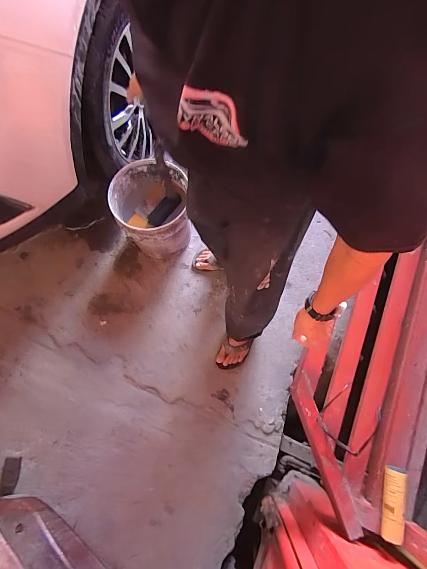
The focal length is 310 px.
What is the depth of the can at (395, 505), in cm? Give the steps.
Edges: (395, 467), (391, 544)
Real size ≈ 18.8 cm
Apparent size = √((395 − 391)² + (544 − 467)²) = 77 px
Distance from the camera = focal length × real size / apparent size = 310 × 18.8 / 77 = 75.7 cm
